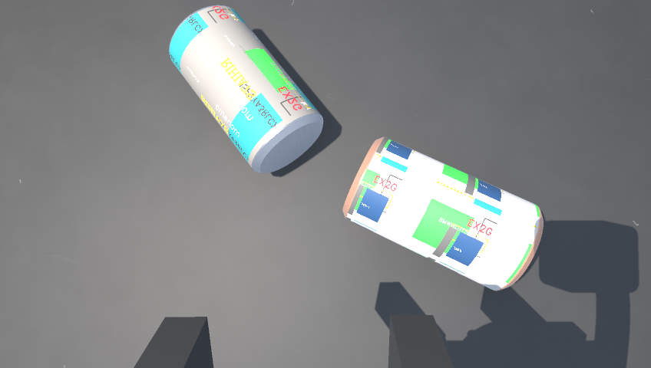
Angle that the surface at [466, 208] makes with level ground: 5°
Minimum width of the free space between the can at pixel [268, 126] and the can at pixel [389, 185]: 4.3 cm
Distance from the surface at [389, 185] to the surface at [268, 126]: 9.1 cm
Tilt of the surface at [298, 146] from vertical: 0°
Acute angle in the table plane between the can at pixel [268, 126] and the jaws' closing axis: 53°
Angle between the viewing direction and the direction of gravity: 12°
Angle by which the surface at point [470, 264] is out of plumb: 36°
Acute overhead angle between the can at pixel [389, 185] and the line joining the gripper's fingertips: 27°
